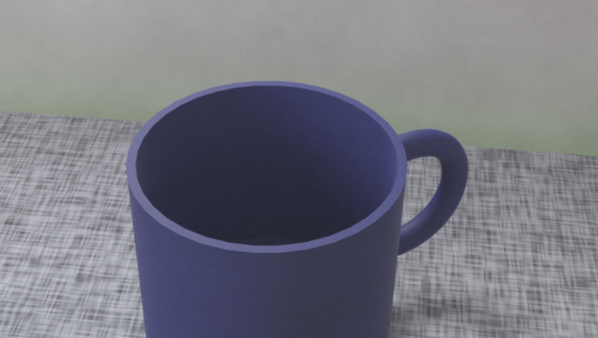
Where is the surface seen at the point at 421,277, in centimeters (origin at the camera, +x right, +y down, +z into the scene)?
(4.8, 4.3, 39.0)

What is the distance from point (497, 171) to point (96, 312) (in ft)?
0.618

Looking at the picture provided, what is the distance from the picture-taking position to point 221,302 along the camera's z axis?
0.299 m

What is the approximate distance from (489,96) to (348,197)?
0.146m

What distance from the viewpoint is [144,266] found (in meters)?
0.318

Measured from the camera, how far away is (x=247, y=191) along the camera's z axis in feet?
1.251

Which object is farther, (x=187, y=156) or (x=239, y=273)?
(x=187, y=156)

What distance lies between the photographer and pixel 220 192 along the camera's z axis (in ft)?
1.237

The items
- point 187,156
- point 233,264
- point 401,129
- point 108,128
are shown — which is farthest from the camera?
point 401,129

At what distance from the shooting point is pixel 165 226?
0.957 feet

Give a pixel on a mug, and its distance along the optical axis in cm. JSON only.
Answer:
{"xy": [278, 196], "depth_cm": 38.4}

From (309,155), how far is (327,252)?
0.278 feet

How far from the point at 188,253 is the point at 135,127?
0.186 metres

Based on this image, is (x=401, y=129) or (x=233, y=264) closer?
(x=233, y=264)

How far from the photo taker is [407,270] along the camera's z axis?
39.3 centimetres

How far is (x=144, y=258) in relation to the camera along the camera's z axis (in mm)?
316

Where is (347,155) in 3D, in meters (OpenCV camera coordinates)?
(0.018, -0.005, 0.358)

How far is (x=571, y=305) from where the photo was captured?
379 millimetres
